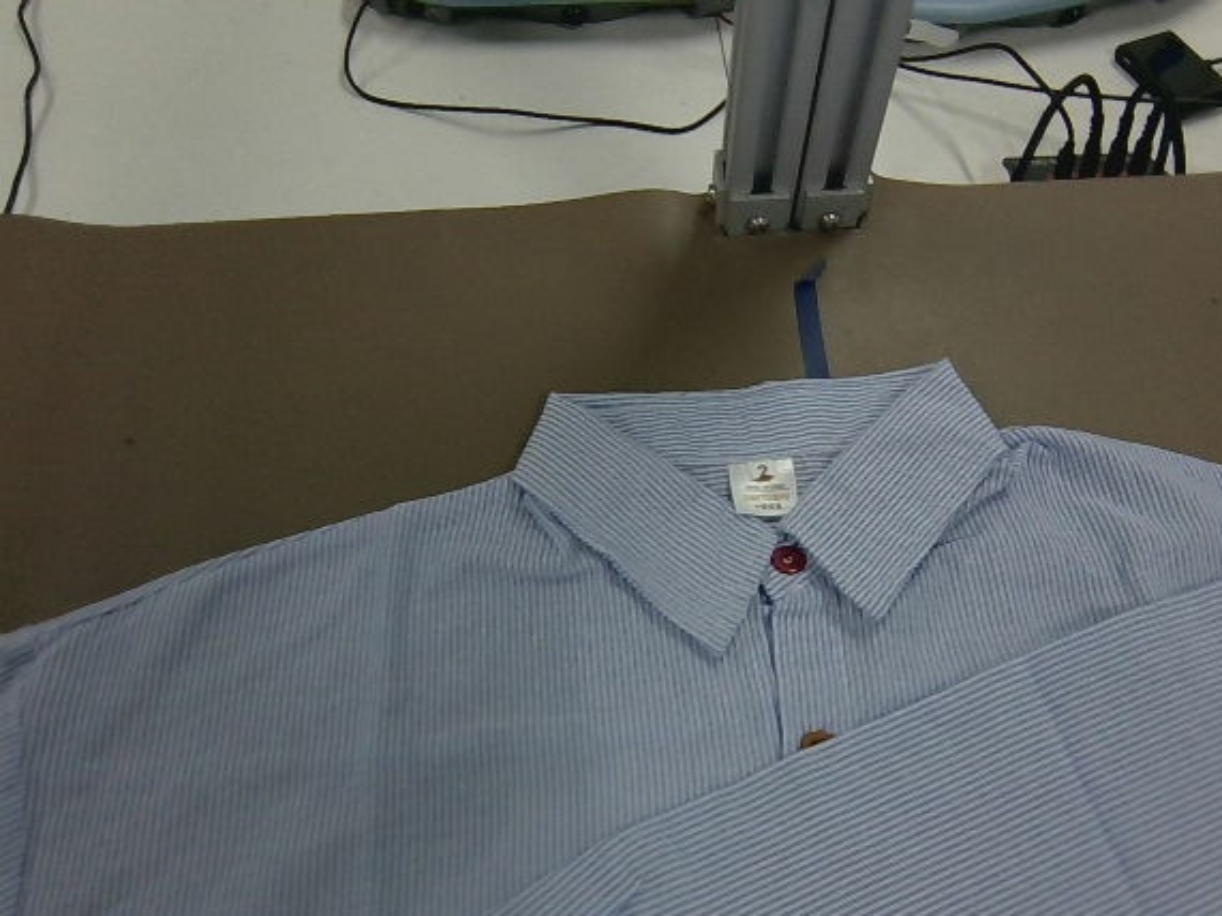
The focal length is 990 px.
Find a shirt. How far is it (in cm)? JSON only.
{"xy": [296, 758], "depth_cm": 33.0}
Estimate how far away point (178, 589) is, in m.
0.36
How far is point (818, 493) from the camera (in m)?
0.38
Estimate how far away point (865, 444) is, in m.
0.39
